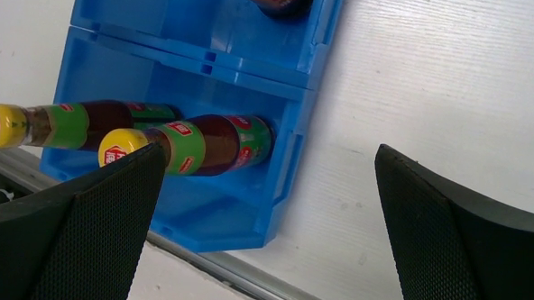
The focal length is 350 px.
Prompt: Estimate how much forward motion is left before the fingertips draw even with the metal rail located at (231,277). Use centimeters. Tell me briefly.
Response: About 2.2 cm, forward only.

Prompt: Is the gripper to the left of the metal rail located at (231,277) in the image? True or false?
Response: False

